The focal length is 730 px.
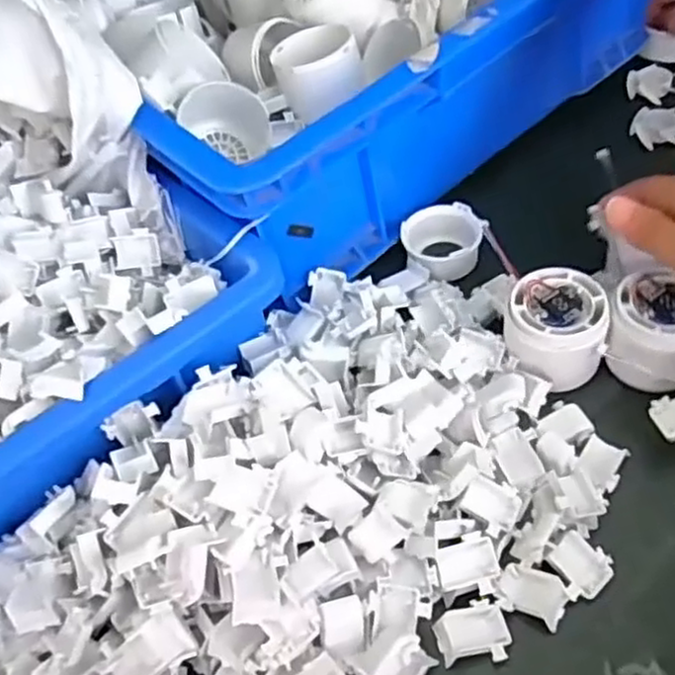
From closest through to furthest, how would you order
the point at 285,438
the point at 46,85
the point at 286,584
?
the point at 286,584 < the point at 285,438 < the point at 46,85

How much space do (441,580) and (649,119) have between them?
405 millimetres

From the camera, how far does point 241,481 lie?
13.44 inches

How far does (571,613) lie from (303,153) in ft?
0.921

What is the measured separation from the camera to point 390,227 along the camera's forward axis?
1.656 ft

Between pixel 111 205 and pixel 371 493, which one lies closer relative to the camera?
pixel 371 493

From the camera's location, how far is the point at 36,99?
0.410 metres

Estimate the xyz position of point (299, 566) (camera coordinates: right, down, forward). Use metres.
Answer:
(-0.016, 0.107, 0.339)

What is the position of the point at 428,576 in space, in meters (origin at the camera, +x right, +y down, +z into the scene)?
(0.045, 0.117, 0.351)

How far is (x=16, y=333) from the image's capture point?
1.400 feet

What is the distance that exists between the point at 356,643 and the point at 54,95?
321 millimetres

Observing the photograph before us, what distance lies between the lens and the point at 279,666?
33.1 centimetres

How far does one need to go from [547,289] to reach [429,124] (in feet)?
0.446

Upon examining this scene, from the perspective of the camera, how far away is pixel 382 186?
0.485 m

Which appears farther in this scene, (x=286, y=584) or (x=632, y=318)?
(x=632, y=318)

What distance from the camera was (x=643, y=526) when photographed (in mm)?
365

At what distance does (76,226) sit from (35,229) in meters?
0.023

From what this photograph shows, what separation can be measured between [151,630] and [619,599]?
221 mm

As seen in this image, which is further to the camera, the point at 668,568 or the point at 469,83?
the point at 469,83

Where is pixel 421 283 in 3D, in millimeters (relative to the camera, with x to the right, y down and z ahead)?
(58, -36, 493)

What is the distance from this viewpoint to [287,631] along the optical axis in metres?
0.333

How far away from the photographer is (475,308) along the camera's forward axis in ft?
1.498

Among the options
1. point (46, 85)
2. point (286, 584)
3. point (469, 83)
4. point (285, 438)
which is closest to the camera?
point (286, 584)
